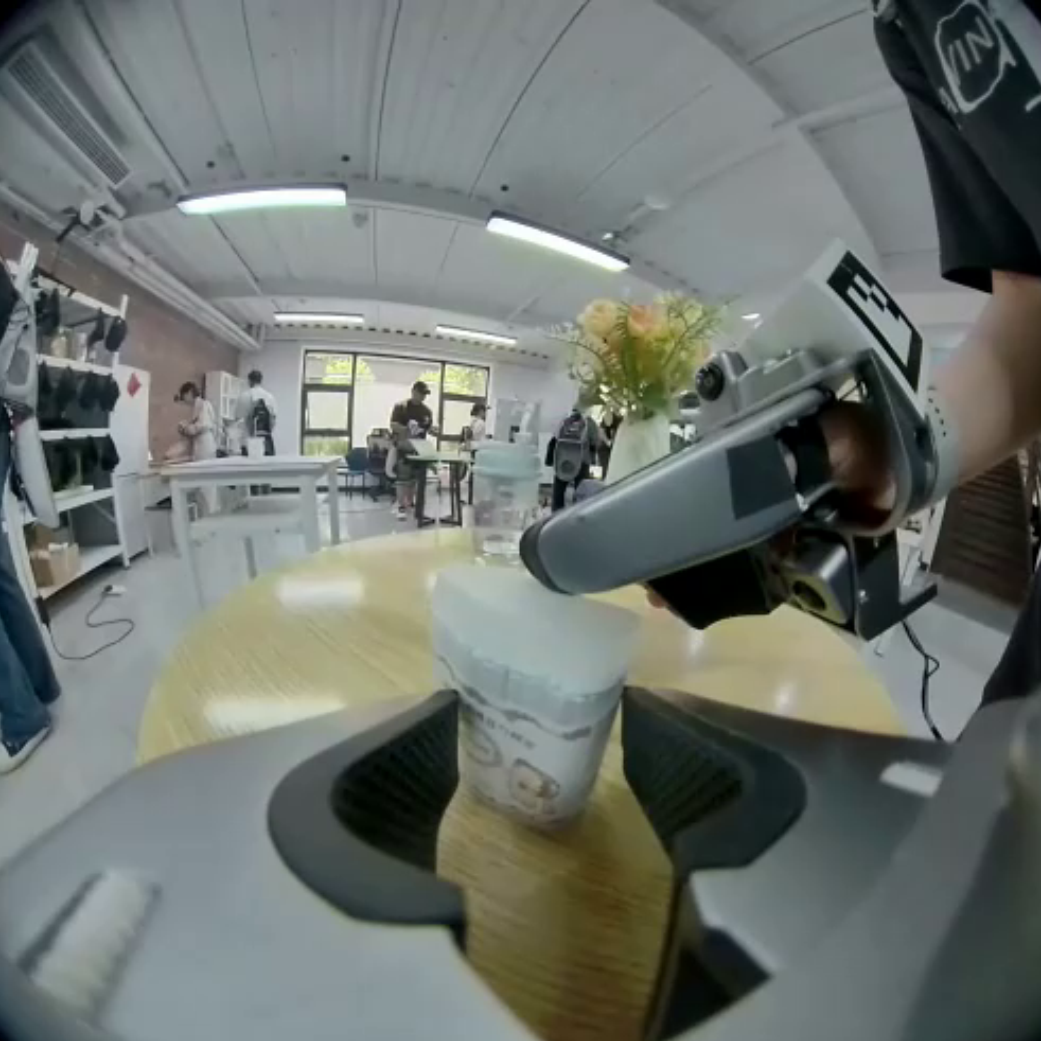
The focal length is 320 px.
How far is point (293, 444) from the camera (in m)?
4.735
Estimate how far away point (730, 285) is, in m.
2.581
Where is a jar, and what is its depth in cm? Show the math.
Location: (505, 475)
Edge pixels: (474, 501), (537, 504)
Apparent size = sqrt((537 - 474)^2 + (504 - 501)^2) = 63 px
Actual size ≈ 8.3 cm
Depth = focal length * actual size / apparent size = 320 * 8.3 / 63 = 42.2 cm
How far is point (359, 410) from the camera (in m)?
4.922
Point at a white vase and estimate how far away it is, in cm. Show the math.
Location: (643, 439)
Edge pixels: (611, 455), (669, 425)
Apparent size = sqrt((669 - 611)^2 + (455 - 425)^2) = 65 px
Actual size ≈ 6.8 cm
Depth = focal length * actual size / apparent size = 320 * 6.8 / 65 = 33.5 cm
